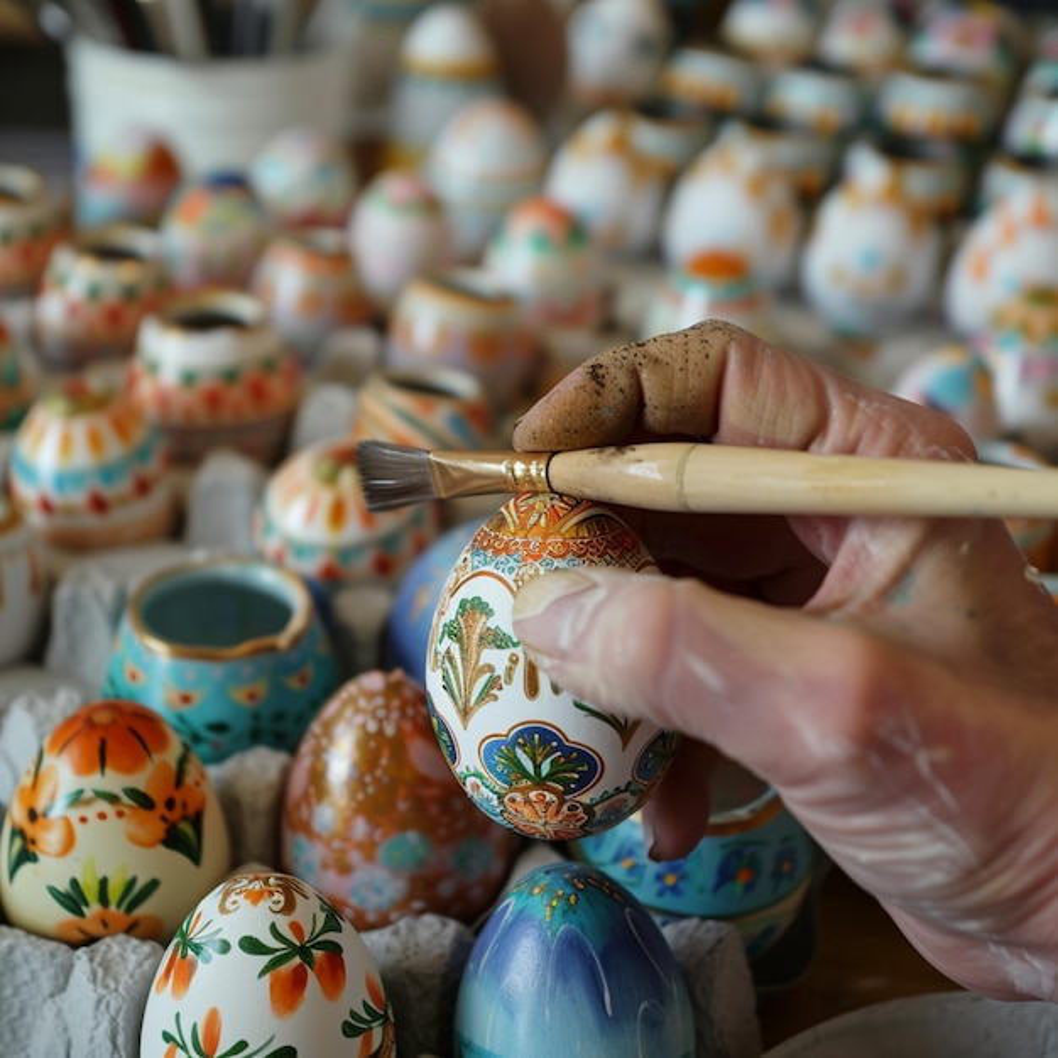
How far is the hand-painted egg at (x=514, y=700) to the blue glazed egg at (x=572, y=976)?

55 millimetres

What's the depth to the turquoise ceramic bowl at (x=225, y=654)?

483 millimetres

Roughly how far is the brown speckled egg at (x=386, y=812) from the white container at (x=203, y=100) in the actual scene?

417 millimetres

